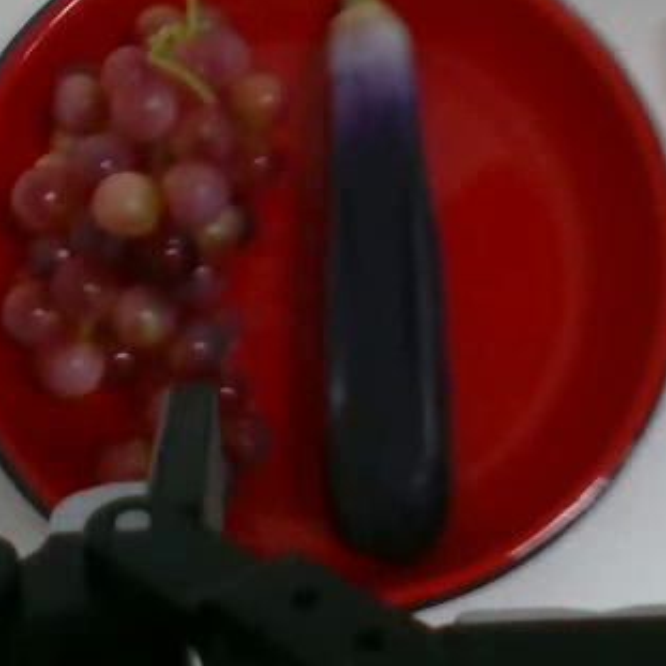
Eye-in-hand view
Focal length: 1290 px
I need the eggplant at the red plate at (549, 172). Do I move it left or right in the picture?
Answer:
right
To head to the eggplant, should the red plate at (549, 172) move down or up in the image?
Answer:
down
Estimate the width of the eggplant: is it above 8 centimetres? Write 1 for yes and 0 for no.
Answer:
0
